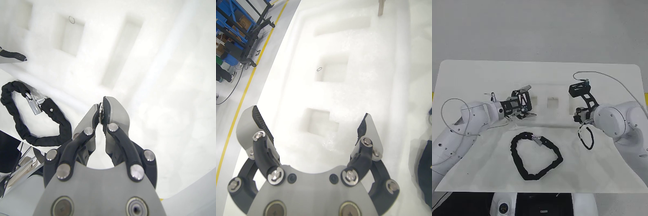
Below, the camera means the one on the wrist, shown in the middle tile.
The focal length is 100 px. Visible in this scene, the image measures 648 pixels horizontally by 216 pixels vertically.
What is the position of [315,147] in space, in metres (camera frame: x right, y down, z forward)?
(-0.012, 0.059, 0.144)

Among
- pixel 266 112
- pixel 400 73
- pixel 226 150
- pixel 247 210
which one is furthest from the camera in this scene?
pixel 226 150

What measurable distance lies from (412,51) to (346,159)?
0.721ft

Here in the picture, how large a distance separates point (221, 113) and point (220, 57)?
1.38 metres

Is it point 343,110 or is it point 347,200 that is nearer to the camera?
point 347,200

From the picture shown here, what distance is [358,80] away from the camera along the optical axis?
0.16 metres

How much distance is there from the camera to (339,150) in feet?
0.44

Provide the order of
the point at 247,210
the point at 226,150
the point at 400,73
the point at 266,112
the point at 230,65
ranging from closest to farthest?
the point at 247,210
the point at 400,73
the point at 266,112
the point at 226,150
the point at 230,65

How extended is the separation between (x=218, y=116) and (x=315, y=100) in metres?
2.51

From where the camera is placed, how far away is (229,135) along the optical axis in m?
1.27

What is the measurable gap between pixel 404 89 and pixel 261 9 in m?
3.73

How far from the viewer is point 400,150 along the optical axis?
140 mm

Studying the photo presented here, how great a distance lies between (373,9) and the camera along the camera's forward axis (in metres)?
0.24

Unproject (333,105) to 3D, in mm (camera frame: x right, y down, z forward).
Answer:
(15, -3, 158)

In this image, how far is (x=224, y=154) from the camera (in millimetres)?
1176

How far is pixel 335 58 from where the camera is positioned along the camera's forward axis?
19.0 centimetres

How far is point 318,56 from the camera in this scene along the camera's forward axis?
0.20 meters

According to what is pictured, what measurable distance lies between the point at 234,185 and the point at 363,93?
0.17 meters

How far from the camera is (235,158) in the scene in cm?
106.7

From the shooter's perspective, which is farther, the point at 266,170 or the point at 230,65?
the point at 230,65

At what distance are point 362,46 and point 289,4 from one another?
2.92m

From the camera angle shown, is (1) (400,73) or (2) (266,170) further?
(1) (400,73)

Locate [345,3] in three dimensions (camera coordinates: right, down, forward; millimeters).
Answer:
(67, -315, 284)
